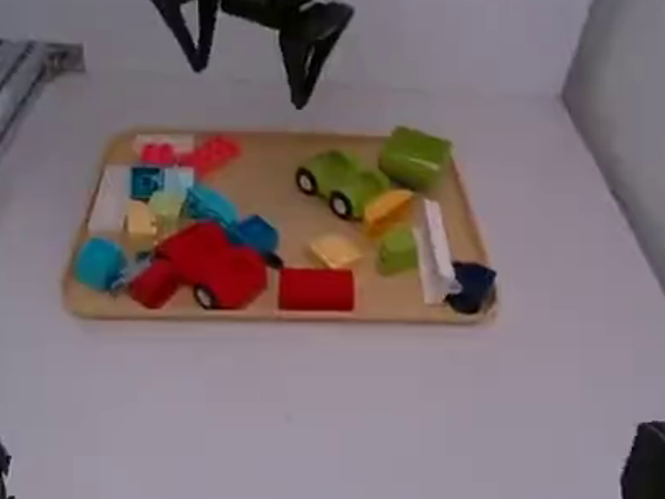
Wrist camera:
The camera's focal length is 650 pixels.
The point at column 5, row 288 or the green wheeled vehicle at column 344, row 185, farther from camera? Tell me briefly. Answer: Looks like the green wheeled vehicle at column 344, row 185.
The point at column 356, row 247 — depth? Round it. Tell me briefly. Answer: 63 cm from the camera.
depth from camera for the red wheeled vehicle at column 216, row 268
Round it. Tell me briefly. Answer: I'd estimate 55 cm.
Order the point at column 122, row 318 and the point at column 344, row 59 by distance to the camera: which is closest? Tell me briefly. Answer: That's the point at column 122, row 318.
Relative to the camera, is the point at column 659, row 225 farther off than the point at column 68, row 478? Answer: Yep
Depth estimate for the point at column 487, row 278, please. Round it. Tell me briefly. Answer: It's about 57 cm away.
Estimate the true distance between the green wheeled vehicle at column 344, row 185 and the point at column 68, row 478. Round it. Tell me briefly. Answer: Around 36 cm.
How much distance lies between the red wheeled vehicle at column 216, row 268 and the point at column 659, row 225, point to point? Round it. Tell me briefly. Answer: I'd say 46 cm.
